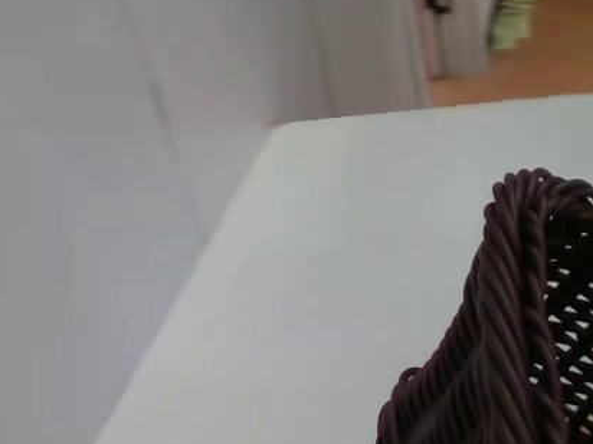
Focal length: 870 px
Between the spot at column 146, row 378 and the spot at column 52, row 75, the more distant from the lens is the spot at column 146, row 378.
The spot at column 108, row 334 lies at a distance from the spot at column 223, row 397 of about 9.6 cm.
Looking through the camera, the spot at column 79, row 279 is about 61.4 cm away.
